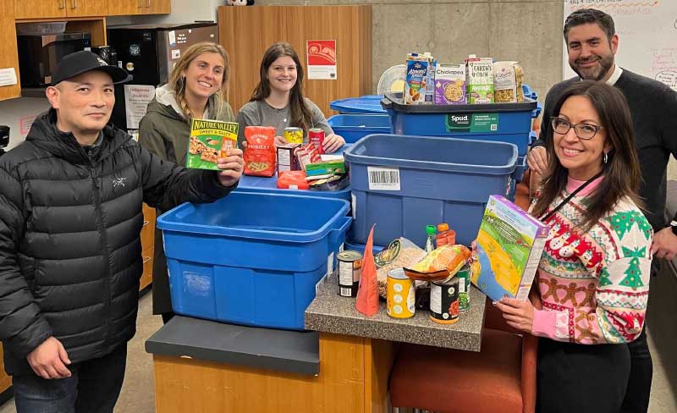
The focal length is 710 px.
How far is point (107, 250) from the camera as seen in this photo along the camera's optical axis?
208cm

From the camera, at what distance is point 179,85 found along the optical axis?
113 inches

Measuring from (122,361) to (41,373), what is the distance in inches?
14.4

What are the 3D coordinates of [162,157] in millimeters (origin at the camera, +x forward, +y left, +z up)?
(2732, 680, 188)

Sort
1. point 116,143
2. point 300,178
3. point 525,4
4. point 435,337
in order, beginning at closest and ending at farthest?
point 435,337 < point 116,143 < point 300,178 < point 525,4

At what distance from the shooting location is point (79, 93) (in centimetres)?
200

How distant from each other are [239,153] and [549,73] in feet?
11.8

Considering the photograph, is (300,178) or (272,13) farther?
(272,13)

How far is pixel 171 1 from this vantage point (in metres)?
5.09

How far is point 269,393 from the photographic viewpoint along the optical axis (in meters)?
2.02

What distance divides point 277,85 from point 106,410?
1874 mm

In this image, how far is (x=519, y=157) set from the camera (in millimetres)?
2760

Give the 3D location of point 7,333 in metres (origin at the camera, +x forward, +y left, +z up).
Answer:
(1.90, 0.89, -0.34)

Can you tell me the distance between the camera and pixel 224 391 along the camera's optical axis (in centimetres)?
206

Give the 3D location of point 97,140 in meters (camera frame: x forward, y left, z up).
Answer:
(2.09, 0.71, 0.19)

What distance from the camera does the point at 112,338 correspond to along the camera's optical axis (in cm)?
214

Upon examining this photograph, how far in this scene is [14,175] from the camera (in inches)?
75.6

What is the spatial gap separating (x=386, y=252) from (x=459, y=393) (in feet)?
1.55

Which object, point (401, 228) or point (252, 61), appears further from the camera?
point (252, 61)

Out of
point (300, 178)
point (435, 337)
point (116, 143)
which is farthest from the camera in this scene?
point (300, 178)

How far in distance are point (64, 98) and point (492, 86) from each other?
5.08 ft

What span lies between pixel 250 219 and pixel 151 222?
2.04m

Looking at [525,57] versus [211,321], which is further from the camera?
[525,57]
